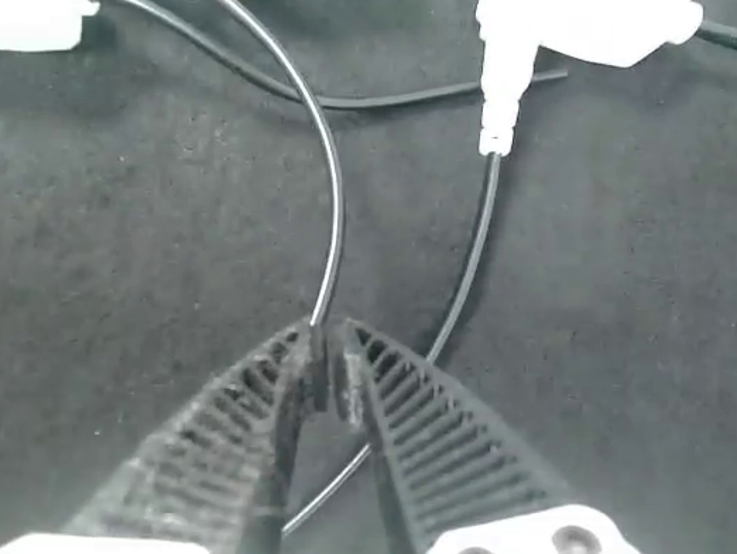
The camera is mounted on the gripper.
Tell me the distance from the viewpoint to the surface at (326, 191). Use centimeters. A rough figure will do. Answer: 17 centimeters
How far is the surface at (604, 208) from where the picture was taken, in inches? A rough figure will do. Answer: 7 inches
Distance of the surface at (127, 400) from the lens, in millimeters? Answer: 162 millimeters
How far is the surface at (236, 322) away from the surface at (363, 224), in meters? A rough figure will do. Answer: 0.04 meters
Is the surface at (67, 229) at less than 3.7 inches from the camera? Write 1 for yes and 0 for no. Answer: 0
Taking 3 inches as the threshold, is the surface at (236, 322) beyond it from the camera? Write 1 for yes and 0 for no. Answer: 1
